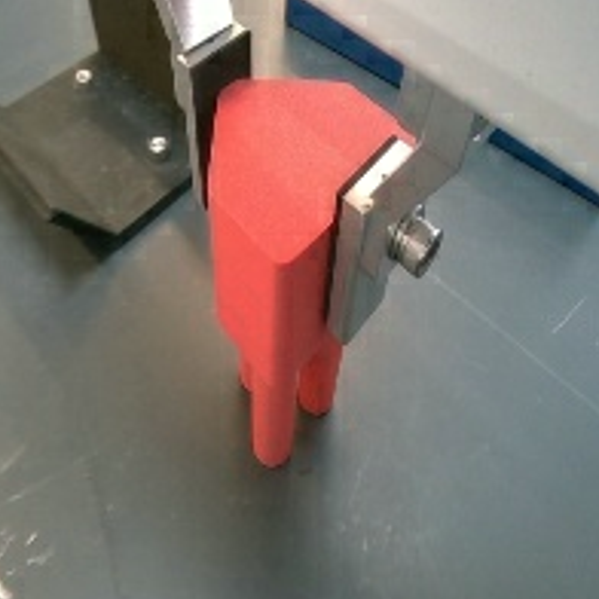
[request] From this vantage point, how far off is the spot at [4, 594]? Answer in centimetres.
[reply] 15.8
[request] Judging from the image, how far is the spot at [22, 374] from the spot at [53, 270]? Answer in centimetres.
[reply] 4.7
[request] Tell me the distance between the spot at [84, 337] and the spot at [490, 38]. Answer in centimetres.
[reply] 19.5
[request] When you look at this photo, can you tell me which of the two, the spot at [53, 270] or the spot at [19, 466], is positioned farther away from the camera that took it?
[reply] spot at [53, 270]
